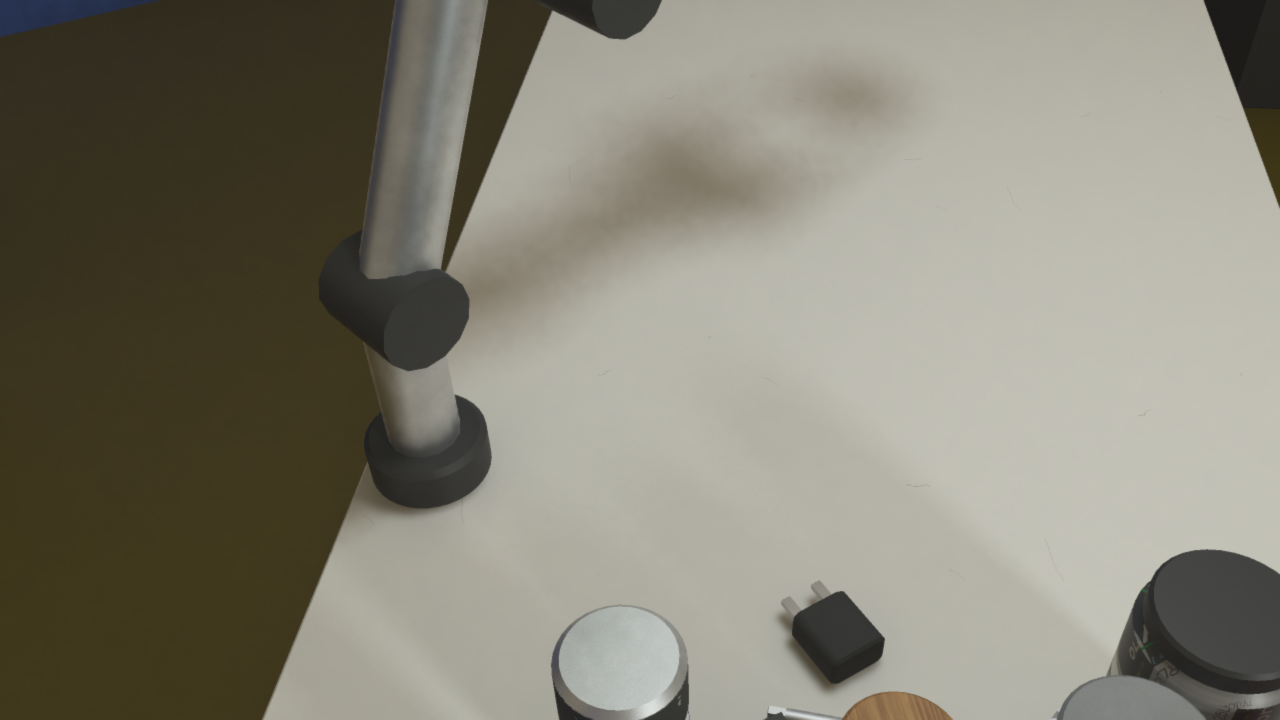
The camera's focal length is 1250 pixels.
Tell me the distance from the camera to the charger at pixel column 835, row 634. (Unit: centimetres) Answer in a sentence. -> The camera sees the charger at pixel column 835, row 634 at a depth of 71.9 centimeters.
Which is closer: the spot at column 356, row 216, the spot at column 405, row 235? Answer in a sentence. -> Between the spot at column 405, row 235 and the spot at column 356, row 216, the nearer to the camera turns out to be the spot at column 405, row 235.
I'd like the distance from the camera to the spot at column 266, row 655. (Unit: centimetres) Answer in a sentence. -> The distance from the camera to the spot at column 266, row 655 is 166.0 centimeters.
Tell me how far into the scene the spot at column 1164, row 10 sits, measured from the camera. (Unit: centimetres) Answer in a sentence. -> The distance between the camera and the spot at column 1164, row 10 comes out to 127.4 centimeters.
